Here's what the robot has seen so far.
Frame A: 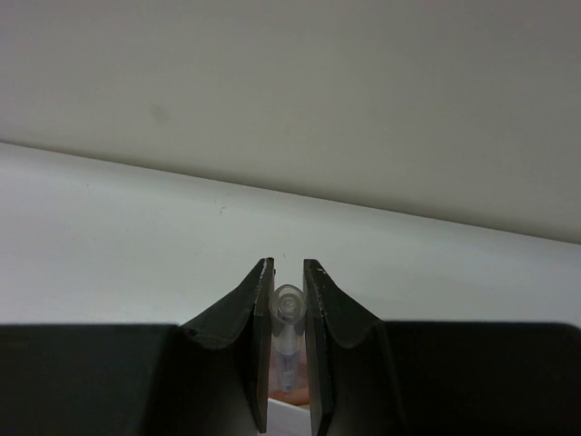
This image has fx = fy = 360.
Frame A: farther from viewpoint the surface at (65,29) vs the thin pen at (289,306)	the surface at (65,29)
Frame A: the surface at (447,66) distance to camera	29 centimeters
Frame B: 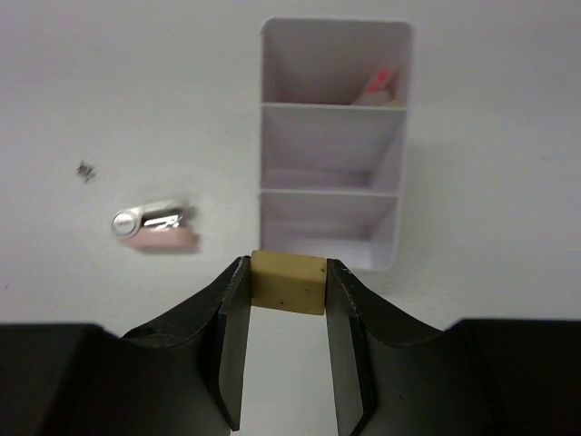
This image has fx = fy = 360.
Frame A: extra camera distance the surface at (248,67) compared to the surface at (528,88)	5 centimeters
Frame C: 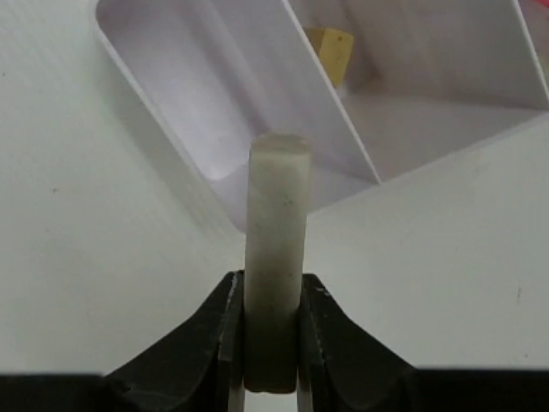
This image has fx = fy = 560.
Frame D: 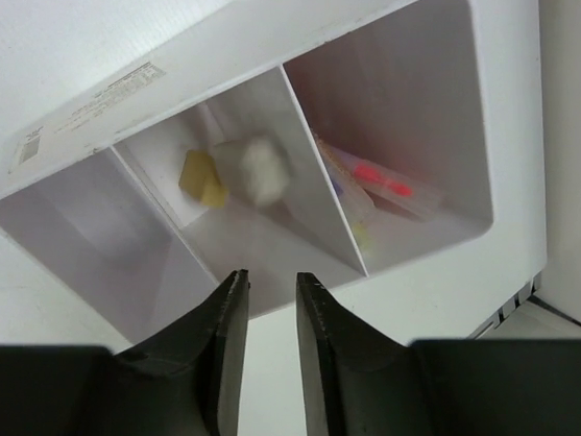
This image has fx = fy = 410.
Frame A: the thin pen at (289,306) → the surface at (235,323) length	6 centimeters
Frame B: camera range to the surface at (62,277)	32 centimeters
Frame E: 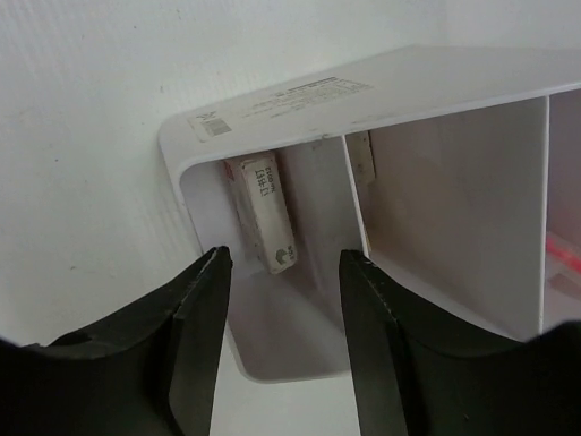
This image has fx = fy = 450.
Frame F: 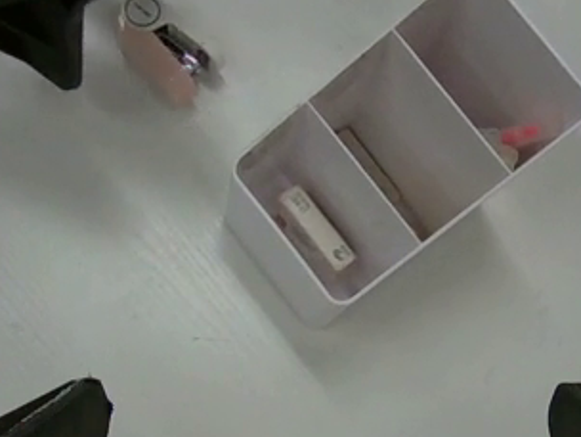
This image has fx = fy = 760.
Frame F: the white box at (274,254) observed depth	41 centimeters
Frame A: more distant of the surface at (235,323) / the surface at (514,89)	the surface at (514,89)
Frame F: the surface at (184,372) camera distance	42 centimeters
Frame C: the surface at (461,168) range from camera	29 centimeters
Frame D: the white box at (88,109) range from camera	16 centimeters
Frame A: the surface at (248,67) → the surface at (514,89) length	23 centimeters
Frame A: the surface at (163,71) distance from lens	37 centimeters
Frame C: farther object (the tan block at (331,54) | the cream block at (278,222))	the tan block
